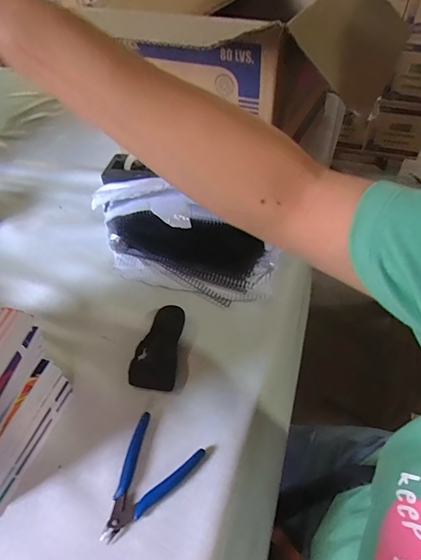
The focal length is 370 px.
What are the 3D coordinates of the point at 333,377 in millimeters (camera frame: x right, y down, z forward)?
(390, 308, 1156)

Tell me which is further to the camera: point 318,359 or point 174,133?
point 318,359

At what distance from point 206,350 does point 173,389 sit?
6.7 cm

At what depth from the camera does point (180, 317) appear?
1.698ft

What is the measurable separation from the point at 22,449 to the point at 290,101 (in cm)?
82.5

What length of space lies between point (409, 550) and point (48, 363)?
0.380 metres

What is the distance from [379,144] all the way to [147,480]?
2.207 meters

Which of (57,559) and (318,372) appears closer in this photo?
(57,559)

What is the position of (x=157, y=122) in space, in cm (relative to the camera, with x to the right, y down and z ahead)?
(-3.5, -10.5, 24.2)

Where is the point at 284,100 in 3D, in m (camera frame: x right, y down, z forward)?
(0.172, -0.415, 0.843)

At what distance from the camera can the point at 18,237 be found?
67.7 cm

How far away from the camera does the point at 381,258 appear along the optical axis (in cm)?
22.2

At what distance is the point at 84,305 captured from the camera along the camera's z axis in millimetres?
579

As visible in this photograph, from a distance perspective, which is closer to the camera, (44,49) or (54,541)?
(44,49)

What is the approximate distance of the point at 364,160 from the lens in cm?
214.7

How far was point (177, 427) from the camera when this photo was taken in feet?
1.412

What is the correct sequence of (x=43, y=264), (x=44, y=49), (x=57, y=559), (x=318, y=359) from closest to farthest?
(x=44, y=49)
(x=57, y=559)
(x=43, y=264)
(x=318, y=359)

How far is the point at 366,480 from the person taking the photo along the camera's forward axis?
44.9 cm

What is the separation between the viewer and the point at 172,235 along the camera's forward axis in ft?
1.939

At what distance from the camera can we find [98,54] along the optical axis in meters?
0.217

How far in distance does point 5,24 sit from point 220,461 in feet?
1.351

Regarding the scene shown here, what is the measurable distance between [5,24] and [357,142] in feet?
7.074

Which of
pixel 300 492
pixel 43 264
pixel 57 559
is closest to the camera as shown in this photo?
pixel 57 559
